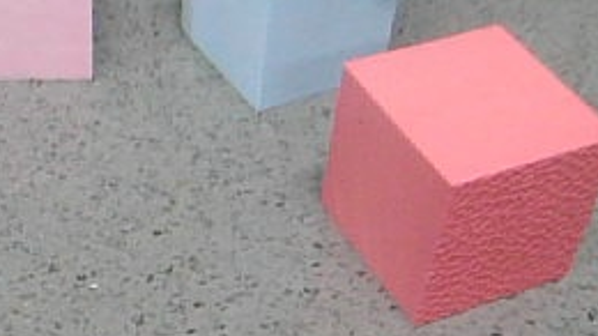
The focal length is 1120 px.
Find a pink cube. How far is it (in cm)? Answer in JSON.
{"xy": [468, 166], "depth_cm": 31.7}
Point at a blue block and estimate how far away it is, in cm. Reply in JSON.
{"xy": [279, 21], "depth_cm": 39.9}
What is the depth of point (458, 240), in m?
0.330
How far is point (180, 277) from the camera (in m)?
0.360
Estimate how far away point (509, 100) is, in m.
0.341
